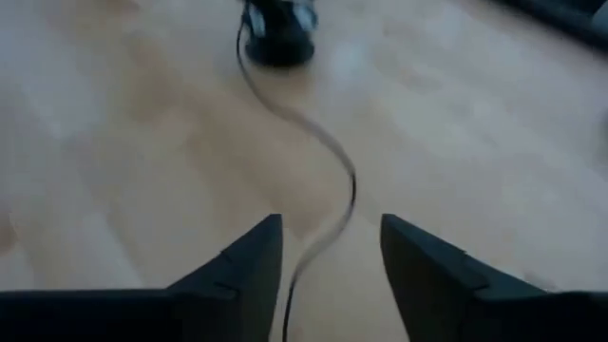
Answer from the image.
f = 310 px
the puck near 275,33 horizontal side vs hand: left
the puck near 275,33 vertical displacement from end effector boresight, wrist camera (millimetres): 74 up
the puck near 275,33 approach-axis distance ahead of gripper (millimetres): 197
